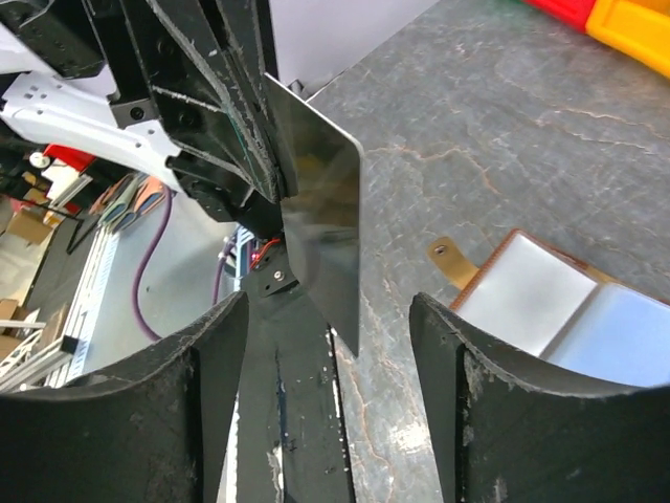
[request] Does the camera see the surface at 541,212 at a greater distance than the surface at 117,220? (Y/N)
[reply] N
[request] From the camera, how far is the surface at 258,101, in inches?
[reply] Approx. 5.5 inches
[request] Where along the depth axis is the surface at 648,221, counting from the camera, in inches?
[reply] Approx. 10.5 inches
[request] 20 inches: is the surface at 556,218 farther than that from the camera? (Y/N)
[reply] N
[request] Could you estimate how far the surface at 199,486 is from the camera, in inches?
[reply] Approx. 3.7 inches
